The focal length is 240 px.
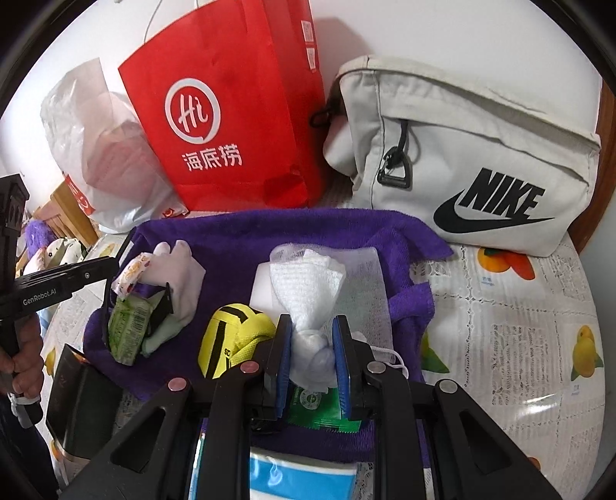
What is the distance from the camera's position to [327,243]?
23.5 centimetres

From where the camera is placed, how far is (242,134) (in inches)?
8.32

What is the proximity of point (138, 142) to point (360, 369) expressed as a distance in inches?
16.96

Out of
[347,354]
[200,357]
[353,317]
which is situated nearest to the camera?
[347,354]

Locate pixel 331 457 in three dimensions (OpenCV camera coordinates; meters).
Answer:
(0.010, 0.109, 0.098)

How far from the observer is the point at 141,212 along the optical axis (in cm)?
30.7

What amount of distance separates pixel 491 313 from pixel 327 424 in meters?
0.175

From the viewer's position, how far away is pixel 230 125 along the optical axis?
206 mm

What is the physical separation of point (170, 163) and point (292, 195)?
0.618 ft

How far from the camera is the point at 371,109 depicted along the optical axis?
179 millimetres

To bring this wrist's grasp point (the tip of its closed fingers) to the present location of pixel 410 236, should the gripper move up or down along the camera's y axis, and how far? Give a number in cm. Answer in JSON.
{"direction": "up", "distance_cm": 5.9}

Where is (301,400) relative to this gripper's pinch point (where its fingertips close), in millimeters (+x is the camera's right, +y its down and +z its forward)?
(-9, 59, 13)

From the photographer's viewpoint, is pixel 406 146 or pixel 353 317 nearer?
pixel 353 317

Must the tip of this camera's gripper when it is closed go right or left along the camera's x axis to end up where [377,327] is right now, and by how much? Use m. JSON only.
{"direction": "right", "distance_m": 0.041}

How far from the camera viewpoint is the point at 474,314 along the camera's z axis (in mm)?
177

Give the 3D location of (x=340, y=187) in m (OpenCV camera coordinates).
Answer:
(0.037, -0.100, 0.308)

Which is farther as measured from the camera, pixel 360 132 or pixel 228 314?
pixel 360 132

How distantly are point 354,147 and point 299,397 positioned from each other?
0.746ft

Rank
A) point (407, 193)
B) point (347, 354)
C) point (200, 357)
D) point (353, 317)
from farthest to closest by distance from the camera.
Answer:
point (407, 193)
point (200, 357)
point (353, 317)
point (347, 354)

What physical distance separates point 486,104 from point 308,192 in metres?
0.213

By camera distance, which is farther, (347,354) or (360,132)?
(360,132)

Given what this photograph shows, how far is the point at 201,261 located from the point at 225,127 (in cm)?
15.4

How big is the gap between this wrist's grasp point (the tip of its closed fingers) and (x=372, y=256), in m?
0.087

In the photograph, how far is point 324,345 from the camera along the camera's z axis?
10.8cm

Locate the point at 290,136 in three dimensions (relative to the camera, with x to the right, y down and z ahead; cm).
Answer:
(-2.2, -12.2, 20.7)

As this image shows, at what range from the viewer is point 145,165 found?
283mm

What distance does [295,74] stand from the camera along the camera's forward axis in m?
0.178
